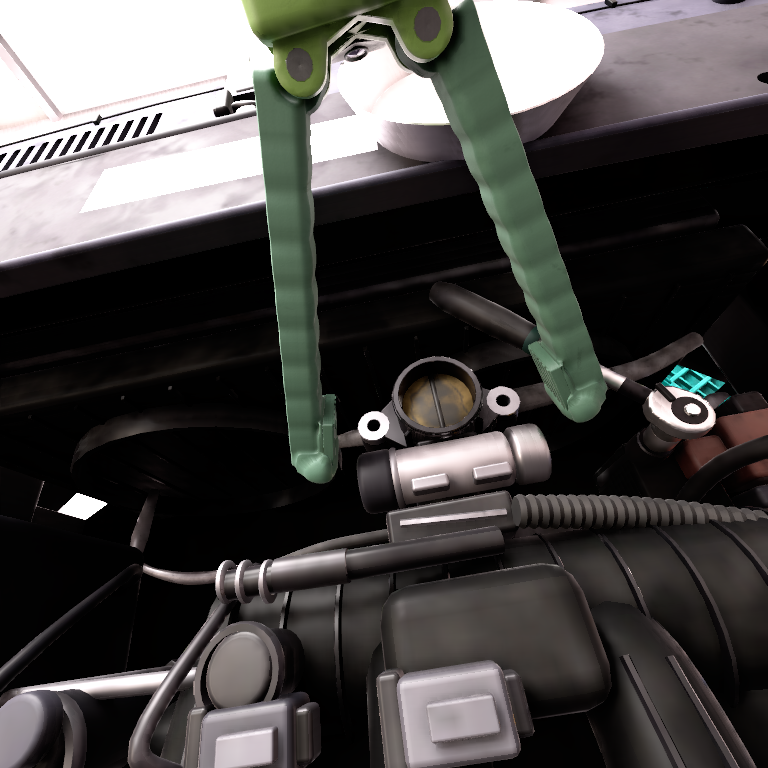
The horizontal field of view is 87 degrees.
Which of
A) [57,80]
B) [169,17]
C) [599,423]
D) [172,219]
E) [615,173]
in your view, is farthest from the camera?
[57,80]

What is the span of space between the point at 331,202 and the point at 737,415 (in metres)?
0.30

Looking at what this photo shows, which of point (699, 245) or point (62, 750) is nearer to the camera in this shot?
point (62, 750)

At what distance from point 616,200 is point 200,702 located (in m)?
0.41

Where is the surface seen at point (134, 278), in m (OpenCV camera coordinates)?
(-0.206, -0.087, 0.329)

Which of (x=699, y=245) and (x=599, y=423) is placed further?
(x=599, y=423)

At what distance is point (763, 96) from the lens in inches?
8.39

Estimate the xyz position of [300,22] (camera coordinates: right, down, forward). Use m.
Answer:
(-0.027, -0.115, 0.128)

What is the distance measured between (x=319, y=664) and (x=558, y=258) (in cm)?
20.1

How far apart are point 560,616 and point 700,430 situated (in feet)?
0.55

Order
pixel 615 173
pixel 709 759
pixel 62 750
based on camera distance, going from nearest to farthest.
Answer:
pixel 709 759 < pixel 62 750 < pixel 615 173

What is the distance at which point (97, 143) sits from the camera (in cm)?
32.8

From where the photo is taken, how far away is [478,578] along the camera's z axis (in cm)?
14.9

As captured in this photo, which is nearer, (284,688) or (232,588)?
(284,688)

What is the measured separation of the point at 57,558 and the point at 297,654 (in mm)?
198

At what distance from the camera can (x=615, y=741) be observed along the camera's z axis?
127 mm

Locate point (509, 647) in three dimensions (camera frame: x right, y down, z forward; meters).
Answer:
(0.042, 0.088, 0.133)

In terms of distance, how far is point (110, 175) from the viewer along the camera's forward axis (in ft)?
0.91

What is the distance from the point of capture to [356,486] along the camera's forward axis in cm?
72.1

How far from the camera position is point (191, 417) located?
381 mm

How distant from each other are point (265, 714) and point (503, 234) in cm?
20.6

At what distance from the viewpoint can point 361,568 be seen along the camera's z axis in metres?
0.16

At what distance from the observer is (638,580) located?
0.16 m
